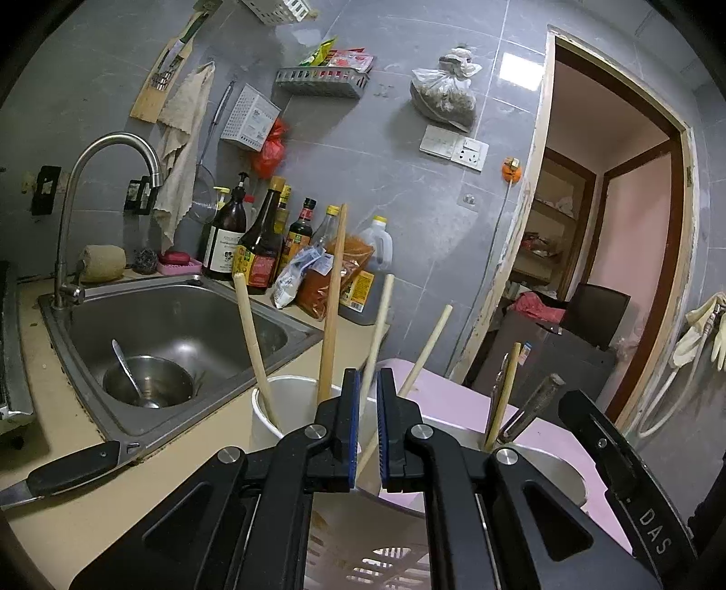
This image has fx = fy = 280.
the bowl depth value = 0.370 m
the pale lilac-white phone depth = not in the image
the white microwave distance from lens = white microwave not visible
